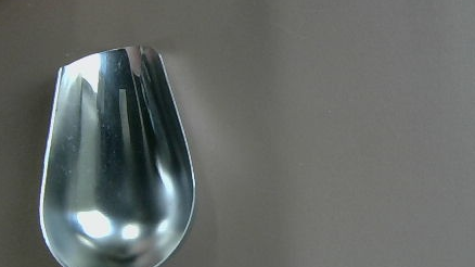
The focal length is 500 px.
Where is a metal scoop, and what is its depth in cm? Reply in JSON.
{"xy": [116, 179], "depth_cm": 31.8}
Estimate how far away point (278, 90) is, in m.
0.337
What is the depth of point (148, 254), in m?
0.305
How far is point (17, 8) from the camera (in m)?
0.350
